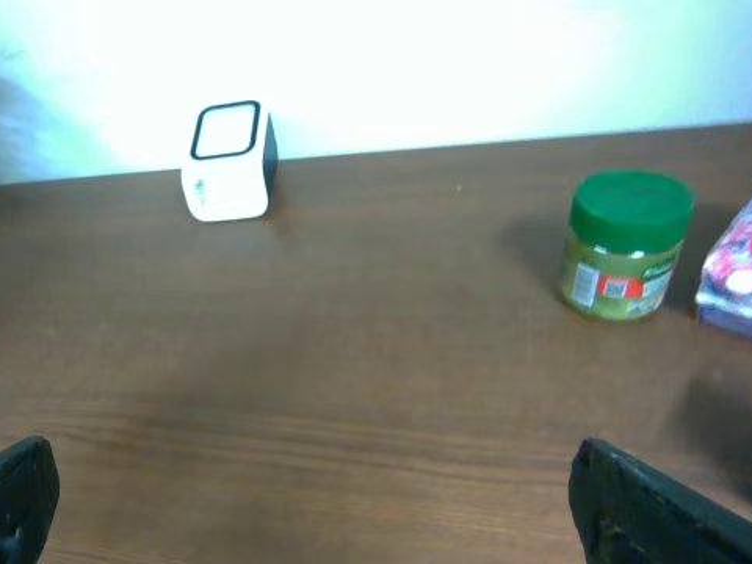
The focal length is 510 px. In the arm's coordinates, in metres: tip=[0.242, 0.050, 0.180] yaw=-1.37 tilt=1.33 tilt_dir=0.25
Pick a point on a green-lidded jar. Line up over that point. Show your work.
Green-lidded jar: at (633, 204)
Where the gripper would land: below the image
Offset right in the image ≈ 0.184 m
Offset up in the image ≈ 0.222 m
Image right, in the arm's axes = (cos(yaw), sin(yaw)) = (cos(-1.37), sin(-1.37)) = (0.199, -0.980)
Image up, in the arm's axes = (-sin(yaw), cos(yaw)) = (0.980, 0.199)
Move = offset right × image right + offset up × image up = 0.184 × (0.199, -0.980) + 0.222 × (0.980, 0.199) = (0.254, -0.136) m
Target = tip + move = (0.242, 0.050) + (0.254, -0.136) = (0.496, -0.086) m
Distance to move = √(0.254² + (-0.136)²) = 0.288 m
Lined up to begin with (within 0.02 m)? 0.288 ≥ 0.02, so no
